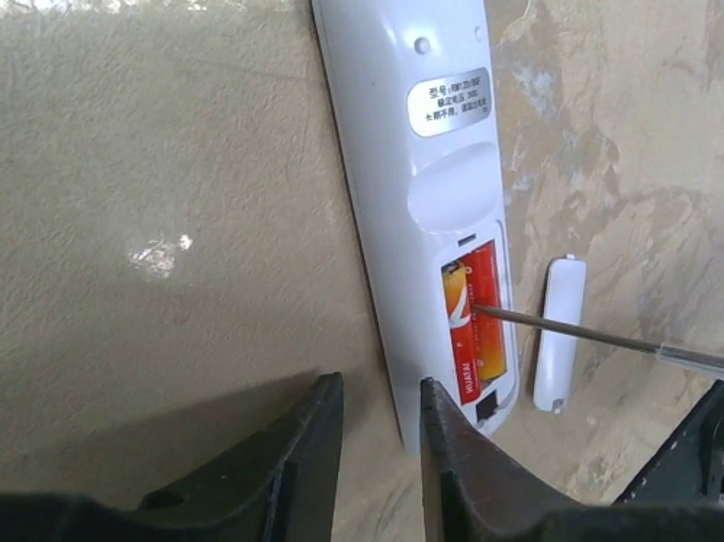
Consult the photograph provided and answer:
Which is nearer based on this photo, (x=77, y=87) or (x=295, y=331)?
(x=77, y=87)

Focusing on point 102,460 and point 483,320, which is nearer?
point 102,460

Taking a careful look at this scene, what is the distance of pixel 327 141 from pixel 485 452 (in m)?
0.081

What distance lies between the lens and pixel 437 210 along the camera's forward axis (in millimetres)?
138

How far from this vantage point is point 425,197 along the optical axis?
0.136m

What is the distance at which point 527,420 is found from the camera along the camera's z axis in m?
0.225

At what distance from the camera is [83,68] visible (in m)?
0.103

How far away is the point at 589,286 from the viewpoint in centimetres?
23.6

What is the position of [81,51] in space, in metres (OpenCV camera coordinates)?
(-0.048, -0.038, 0.103)

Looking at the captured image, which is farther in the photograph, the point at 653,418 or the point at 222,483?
the point at 653,418

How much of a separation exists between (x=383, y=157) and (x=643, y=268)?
19.4cm

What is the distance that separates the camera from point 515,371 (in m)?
0.180

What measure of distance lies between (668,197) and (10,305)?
27.4cm

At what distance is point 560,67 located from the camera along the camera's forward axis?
0.625 feet

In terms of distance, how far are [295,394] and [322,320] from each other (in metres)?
0.020

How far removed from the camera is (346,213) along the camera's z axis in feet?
0.476

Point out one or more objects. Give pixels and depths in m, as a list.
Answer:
- slim white plastic remote control (402,136): 0.128 m
- glossy beige marbled tabletop (157,164): 0.114 m
- small white rectangular battery cover (560,370): 0.219 m

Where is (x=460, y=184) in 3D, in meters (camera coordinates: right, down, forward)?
(0.025, -0.021, 0.140)
